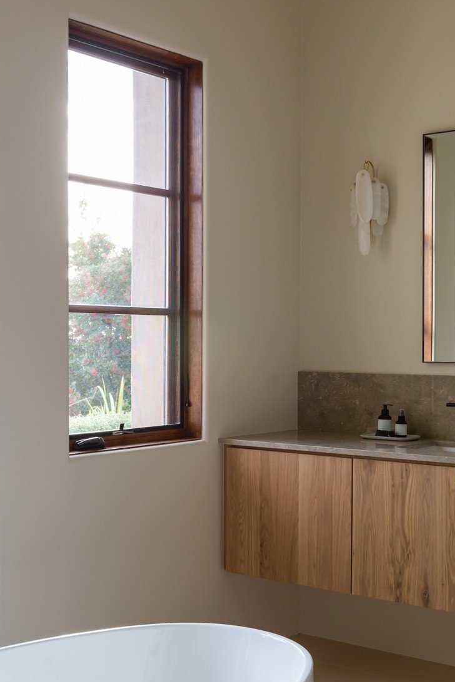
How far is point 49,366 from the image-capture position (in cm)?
328

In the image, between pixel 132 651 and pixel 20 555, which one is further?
pixel 20 555

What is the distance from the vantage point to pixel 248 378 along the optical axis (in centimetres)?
414

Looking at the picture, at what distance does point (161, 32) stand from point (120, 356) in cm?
123

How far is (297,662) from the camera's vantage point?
2.24 m

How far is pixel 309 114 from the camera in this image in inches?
174

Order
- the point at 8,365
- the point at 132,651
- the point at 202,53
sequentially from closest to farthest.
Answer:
the point at 132,651 → the point at 8,365 → the point at 202,53

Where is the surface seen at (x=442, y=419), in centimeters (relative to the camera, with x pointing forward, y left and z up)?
(393, -87, -32)

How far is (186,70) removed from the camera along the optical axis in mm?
3956

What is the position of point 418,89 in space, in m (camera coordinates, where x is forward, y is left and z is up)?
(4.06, -0.79, 1.04)

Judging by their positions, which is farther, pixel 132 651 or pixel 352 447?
pixel 352 447

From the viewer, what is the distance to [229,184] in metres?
4.03

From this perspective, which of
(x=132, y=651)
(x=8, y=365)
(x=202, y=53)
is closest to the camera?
(x=132, y=651)

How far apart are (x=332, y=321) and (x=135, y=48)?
144 cm

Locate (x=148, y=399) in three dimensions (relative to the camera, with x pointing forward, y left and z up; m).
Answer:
(3.81, 0.31, -0.23)

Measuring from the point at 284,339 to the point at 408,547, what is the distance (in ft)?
4.07

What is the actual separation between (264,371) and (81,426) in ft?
3.27

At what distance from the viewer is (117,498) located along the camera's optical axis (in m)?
3.52

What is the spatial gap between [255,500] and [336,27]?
2102 millimetres

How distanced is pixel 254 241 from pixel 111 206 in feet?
2.46

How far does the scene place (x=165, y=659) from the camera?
2478mm

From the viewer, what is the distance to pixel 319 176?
4.38m

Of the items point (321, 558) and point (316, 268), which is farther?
point (316, 268)
